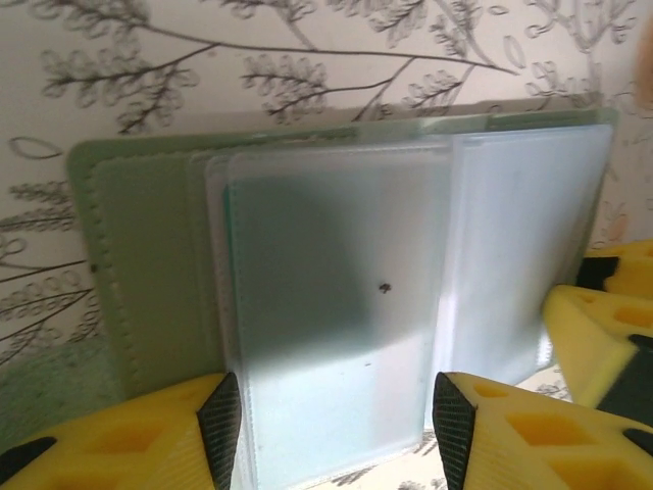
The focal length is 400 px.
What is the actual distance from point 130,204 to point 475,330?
0.356ft

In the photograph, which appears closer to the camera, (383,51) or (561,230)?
(383,51)

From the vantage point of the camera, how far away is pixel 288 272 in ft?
0.30

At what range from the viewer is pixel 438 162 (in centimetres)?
10.2

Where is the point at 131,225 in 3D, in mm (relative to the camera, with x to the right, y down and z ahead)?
(-39, -4, 78)

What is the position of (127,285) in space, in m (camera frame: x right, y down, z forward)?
(-0.042, 0.008, 0.081)

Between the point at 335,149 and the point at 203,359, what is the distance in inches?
2.28

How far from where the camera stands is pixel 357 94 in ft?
0.31

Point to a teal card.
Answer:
(337, 347)

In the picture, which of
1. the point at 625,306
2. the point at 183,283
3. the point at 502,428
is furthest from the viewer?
the point at 625,306

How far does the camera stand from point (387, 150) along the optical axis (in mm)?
94

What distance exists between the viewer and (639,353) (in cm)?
10.6

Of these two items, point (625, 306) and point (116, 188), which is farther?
point (625, 306)

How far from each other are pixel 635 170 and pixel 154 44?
0.18m

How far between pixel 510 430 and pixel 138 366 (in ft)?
0.25

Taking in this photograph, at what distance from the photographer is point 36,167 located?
0.227 ft

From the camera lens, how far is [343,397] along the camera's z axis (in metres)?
0.11

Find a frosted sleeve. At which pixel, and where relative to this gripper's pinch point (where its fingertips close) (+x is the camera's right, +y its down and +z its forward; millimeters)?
(510, 235), offset (55, -38, 30)

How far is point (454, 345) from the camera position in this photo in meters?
0.13
